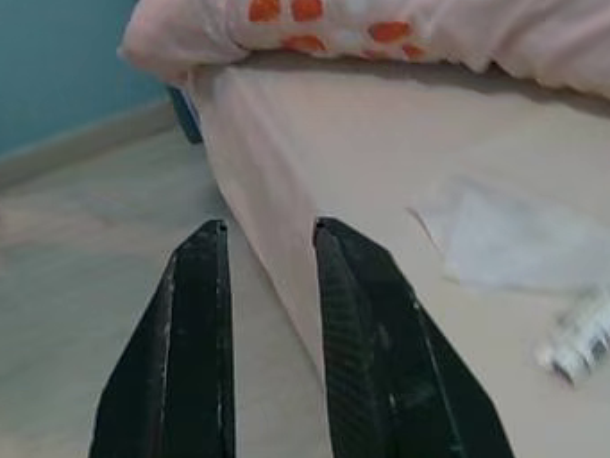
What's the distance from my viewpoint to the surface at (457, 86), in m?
approximately 0.642 meters
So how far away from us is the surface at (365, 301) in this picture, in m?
approximately 0.089 meters
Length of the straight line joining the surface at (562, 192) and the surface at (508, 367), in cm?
approximately 14.8 centimeters
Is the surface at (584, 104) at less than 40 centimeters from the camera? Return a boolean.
false
